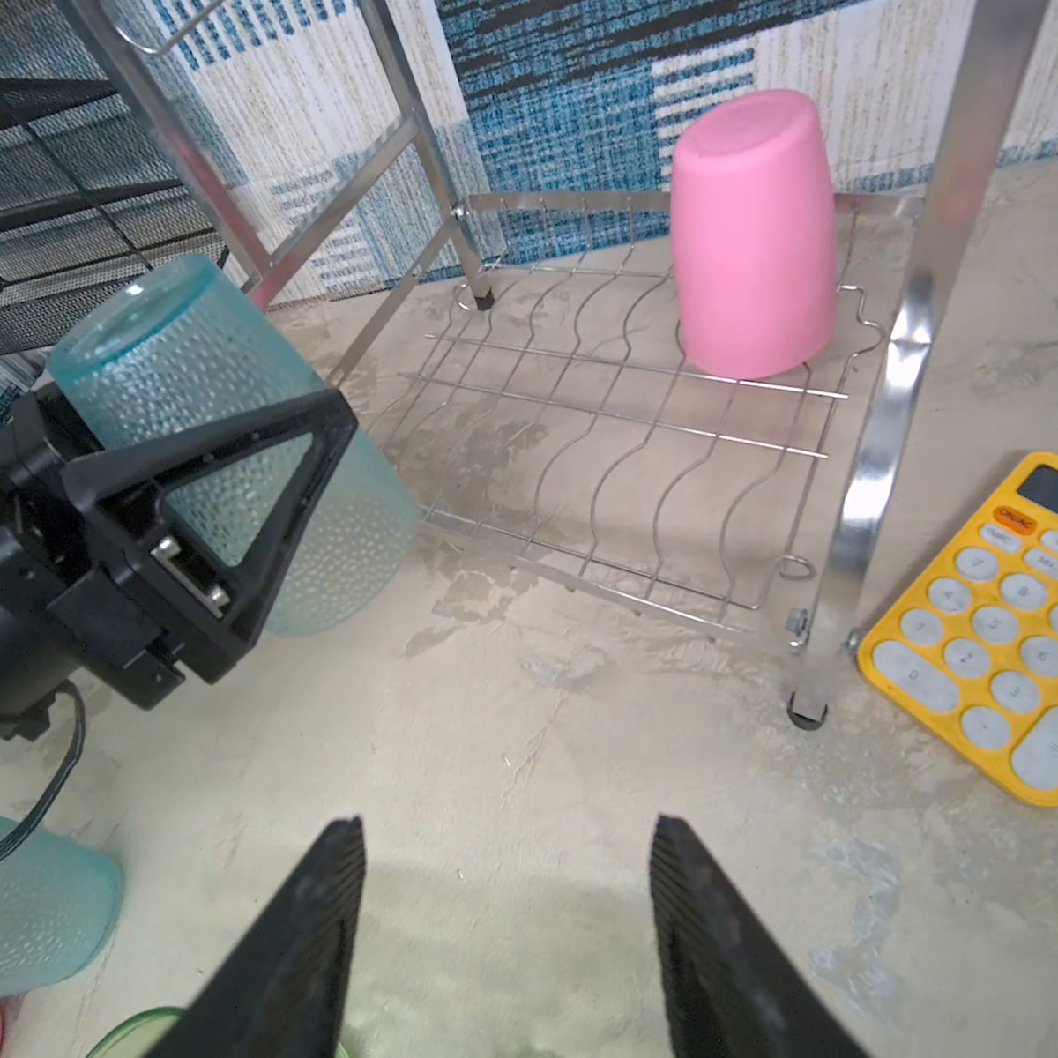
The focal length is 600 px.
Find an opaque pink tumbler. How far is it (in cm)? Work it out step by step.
Position in the image: (754, 236)
Endpoints: (671, 240), (835, 229)
Apparent span = sqrt((835 - 671)^2 + (240 - 229)^2) = 164 px
Actual span: about 7.2 cm
Depth = focal length * actual span / apparent span = 600 * 7.2 / 164 = 26.3 cm
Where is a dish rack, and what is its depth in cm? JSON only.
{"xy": [659, 482], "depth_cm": 36.6}
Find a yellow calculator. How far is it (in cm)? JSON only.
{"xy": [1041, 633], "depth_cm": 25.4}
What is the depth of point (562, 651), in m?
0.330
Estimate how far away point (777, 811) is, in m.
0.262
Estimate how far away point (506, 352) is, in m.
0.473
